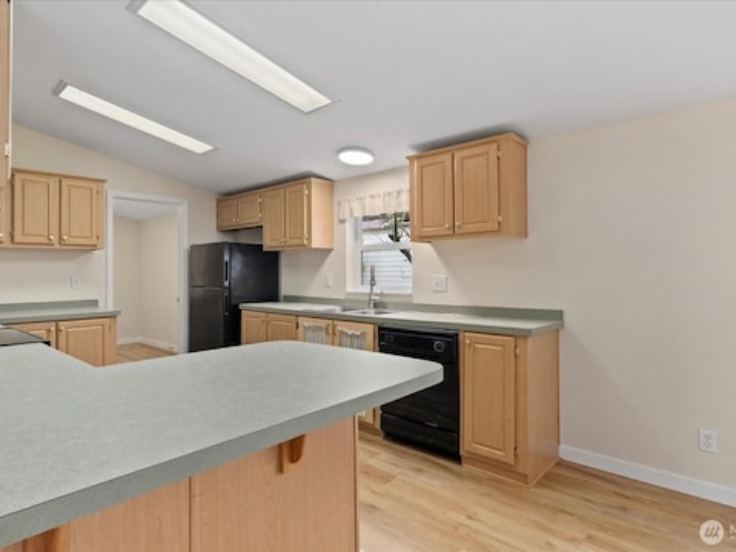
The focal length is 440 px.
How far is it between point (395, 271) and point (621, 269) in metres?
1.77

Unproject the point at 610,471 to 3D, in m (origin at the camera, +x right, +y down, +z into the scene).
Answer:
(1.50, 1.22, 2.89)

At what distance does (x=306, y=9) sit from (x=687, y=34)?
1731 millimetres

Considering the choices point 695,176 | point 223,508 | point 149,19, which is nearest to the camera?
point 223,508

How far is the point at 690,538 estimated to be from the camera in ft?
7.24

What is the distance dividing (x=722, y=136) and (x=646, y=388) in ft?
4.88

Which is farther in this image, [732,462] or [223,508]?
[732,462]

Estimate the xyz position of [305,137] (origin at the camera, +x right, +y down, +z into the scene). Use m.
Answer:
(-0.52, -1.12, 3.51)

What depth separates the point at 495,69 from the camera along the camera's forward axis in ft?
8.00

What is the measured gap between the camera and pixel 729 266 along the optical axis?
257 centimetres

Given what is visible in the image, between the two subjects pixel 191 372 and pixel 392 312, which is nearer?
pixel 191 372

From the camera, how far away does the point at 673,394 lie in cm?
272

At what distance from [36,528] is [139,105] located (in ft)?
11.2

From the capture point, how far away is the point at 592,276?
2993 mm

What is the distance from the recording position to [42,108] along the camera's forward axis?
3424 millimetres

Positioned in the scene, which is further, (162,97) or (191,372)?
(162,97)

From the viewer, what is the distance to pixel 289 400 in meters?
1.01

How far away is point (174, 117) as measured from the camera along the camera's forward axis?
11.1ft

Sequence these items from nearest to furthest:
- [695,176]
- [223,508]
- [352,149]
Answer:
[223,508] → [695,176] → [352,149]

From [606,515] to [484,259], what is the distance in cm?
176

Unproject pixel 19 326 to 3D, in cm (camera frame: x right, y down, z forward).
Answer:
(-269, 39, 314)

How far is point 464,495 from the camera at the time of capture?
8.32 feet

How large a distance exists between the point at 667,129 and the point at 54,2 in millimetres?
3502
